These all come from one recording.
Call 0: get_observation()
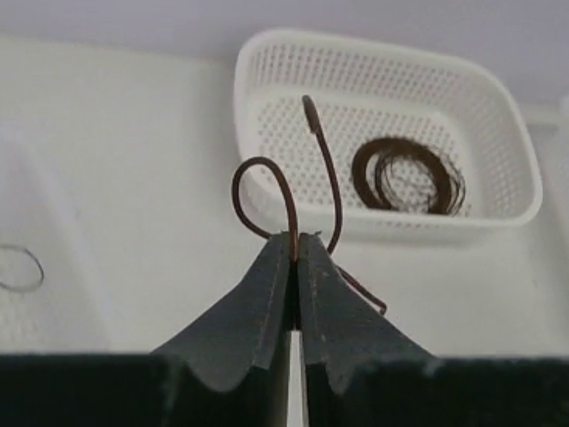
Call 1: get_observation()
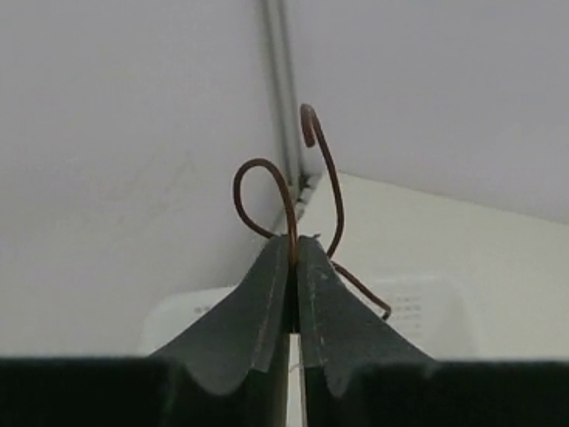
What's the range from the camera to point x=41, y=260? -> roughly 49.0 cm
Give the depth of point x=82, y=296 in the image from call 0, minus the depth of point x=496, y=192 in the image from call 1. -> -33.4 cm
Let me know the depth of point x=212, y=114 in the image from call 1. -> roughly 67.5 cm
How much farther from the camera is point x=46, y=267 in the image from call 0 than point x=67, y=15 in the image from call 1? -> 10.8 cm
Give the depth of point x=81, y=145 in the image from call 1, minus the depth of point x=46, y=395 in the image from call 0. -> 46.2 cm
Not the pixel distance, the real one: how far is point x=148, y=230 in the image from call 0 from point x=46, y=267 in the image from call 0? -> roughly 10.8 cm
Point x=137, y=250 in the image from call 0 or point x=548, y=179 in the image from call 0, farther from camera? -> point x=548, y=179 in the image from call 0
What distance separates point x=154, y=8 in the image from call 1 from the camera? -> roughly 52.9 cm
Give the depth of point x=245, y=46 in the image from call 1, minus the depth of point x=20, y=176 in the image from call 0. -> 17.7 cm
